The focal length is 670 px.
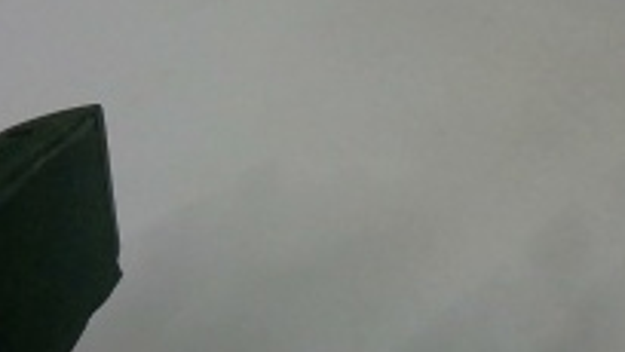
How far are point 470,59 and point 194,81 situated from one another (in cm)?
8.8

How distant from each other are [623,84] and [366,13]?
9.0 centimetres

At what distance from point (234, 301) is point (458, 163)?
0.238ft

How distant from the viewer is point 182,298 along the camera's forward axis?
0.530ft

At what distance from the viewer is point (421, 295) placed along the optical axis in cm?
16.3

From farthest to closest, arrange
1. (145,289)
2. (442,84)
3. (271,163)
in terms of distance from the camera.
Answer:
(442,84), (271,163), (145,289)

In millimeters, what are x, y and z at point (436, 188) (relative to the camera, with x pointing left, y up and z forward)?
(-34, -3, 182)

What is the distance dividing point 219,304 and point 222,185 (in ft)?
0.112

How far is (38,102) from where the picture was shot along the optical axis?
0.195 metres

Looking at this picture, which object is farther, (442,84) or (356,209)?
(442,84)

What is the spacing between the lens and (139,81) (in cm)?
20.2

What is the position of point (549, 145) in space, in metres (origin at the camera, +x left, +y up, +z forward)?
(-0.071, 0.009, 0.193)

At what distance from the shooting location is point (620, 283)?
16.7cm

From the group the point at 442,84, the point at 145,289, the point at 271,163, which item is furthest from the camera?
the point at 442,84

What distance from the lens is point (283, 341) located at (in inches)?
6.15

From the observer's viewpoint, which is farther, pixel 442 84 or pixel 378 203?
pixel 442 84

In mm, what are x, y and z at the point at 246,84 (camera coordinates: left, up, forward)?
(20, 28, 203)

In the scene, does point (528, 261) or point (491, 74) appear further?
point (491, 74)

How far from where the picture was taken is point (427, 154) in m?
0.189

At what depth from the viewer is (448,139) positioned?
0.193 m

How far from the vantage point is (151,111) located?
0.195 m

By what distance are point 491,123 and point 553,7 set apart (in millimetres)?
67
